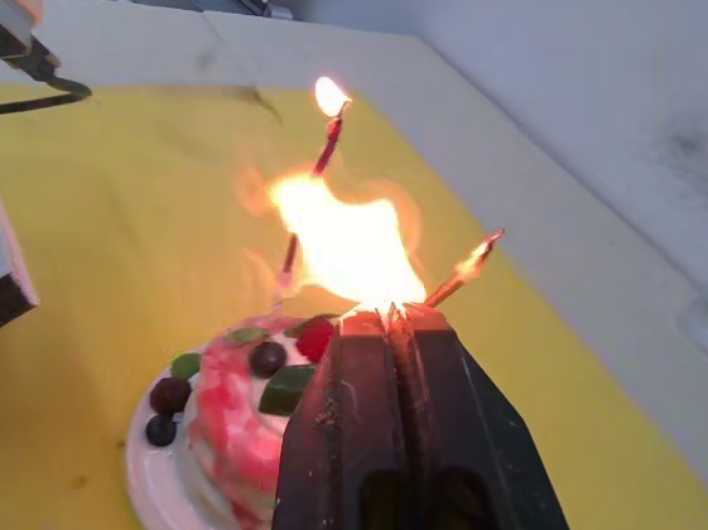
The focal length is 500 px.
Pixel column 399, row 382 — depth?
approx. 7.4 centimeters
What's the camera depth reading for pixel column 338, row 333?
approx. 7.8 centimeters
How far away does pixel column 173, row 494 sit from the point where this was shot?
approx. 19.7 centimeters
